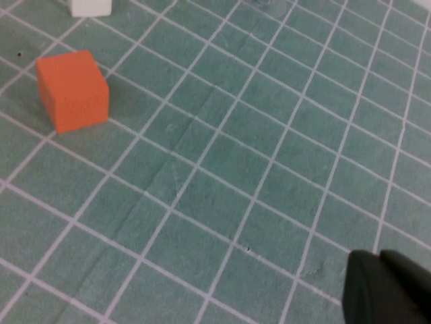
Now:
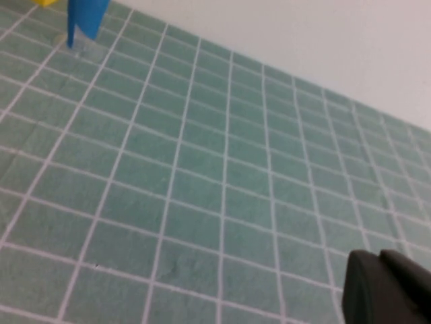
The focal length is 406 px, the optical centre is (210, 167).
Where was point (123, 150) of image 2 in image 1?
[289, 128]
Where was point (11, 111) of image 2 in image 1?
[193, 70]
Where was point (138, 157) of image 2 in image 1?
[303, 137]
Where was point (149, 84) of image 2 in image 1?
[328, 49]
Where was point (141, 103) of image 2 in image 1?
[316, 72]
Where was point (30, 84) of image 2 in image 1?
[212, 41]
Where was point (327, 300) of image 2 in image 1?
out of view
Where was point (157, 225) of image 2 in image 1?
[310, 218]
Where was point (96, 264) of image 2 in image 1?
[248, 248]
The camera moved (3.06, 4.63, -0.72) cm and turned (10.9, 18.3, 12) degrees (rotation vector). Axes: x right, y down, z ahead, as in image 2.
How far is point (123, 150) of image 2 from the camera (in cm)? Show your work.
Same point in image 1: (289, 128)
Lens distortion: small
With the camera's turn undone = (289, 128) rotated by (-10.9, -18.3, -12) degrees = (157, 204)
Shift in y = 204 − 150 = 54 px
Pixels from centre = 204 − 167 = 37 px
Depth = (focal length × move down − pixels from centre × move ahead) / shift = (406 × 4.63 − 37 × (-0.72)) / 54 = (1879.78 − (-26.64)) / 54 = 1906.42 / 54 = 35.3 cm
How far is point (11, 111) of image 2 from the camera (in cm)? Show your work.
Same point in image 1: (193, 70)
Lens distortion: small
With the camera's turn undone = (193, 70) rotated by (-10.9, -18.3, -12) degrees = (46, 165)
Shift in y = 165 − 111 = 54 px
Pixels from centre = 165 − 167 = -2 px
Depth = (focal length × move down − pixels from centre × move ahead) / shift = (406 × 4.63 − (-2) × (-0.72)) / 54 = (1879.78 − 1.44) / 54 = 1878.34 / 54 = 34.8 cm
